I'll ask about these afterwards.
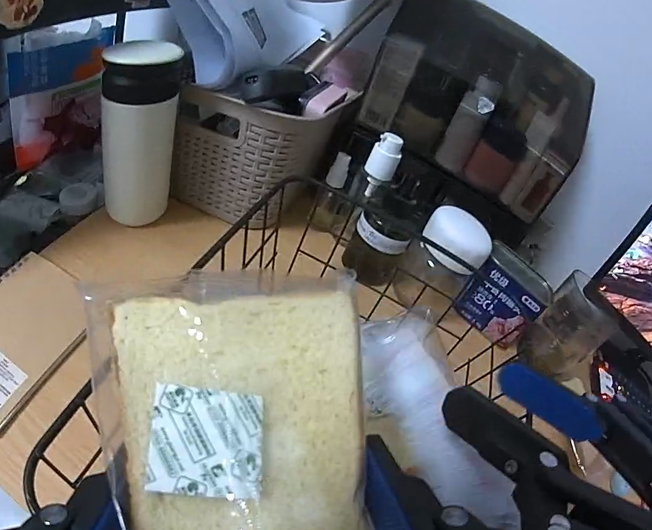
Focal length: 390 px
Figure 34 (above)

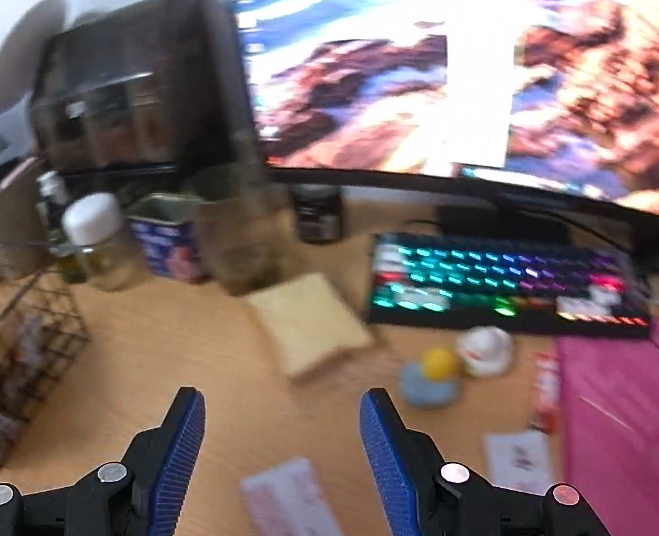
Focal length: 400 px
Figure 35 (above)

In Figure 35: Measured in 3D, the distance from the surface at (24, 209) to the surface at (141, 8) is thirty-two centimetres.
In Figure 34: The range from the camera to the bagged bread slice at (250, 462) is eight centimetres.
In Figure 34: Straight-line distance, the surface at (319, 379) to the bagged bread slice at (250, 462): three centimetres.
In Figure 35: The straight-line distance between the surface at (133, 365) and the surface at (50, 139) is thirty-six centimetres.
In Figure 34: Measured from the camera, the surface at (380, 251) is thirty-eight centimetres away.
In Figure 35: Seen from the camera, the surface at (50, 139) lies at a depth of forty-four centimetres.
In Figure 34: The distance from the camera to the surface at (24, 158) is forty-two centimetres.
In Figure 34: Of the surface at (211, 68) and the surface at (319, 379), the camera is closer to the surface at (319, 379).
